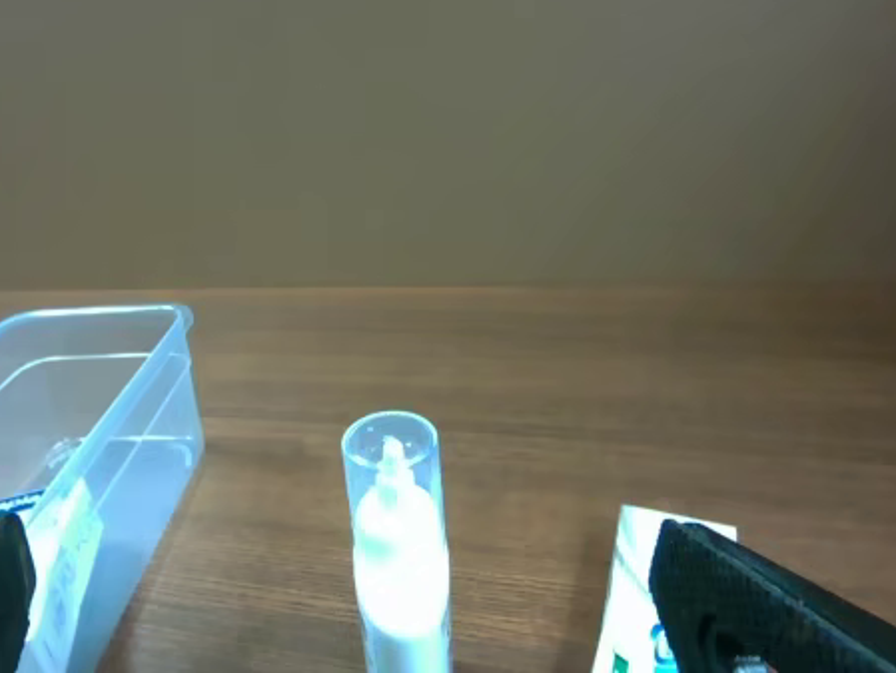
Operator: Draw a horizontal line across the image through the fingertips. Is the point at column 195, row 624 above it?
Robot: No.
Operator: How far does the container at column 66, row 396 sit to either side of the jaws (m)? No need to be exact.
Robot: 0.20 meters to the left or so.
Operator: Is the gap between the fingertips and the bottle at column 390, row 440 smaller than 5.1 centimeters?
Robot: No.
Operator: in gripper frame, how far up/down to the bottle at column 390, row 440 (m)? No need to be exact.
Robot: The gripper should go 0.04 meters down.
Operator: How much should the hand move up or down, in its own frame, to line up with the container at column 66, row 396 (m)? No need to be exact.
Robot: Shift 0.16 meters down.
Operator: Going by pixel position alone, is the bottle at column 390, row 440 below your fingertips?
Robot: No.
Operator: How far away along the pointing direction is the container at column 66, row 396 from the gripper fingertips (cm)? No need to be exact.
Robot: About 30 centimeters, forward only.
